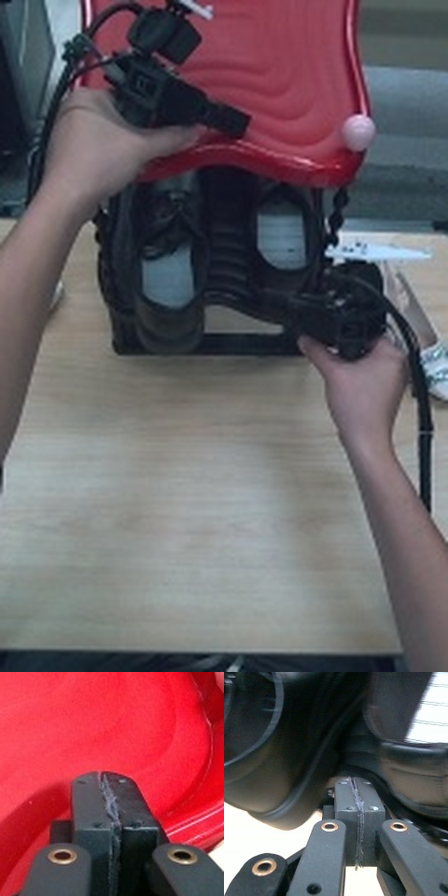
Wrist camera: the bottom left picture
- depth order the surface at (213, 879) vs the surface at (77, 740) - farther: The surface at (77, 740).
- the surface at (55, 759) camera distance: 12.0 cm.
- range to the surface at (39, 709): 12.5 cm.
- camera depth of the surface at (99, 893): 8.2 cm.
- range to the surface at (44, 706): 12.7 cm.
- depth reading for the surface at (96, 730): 13.8 cm.
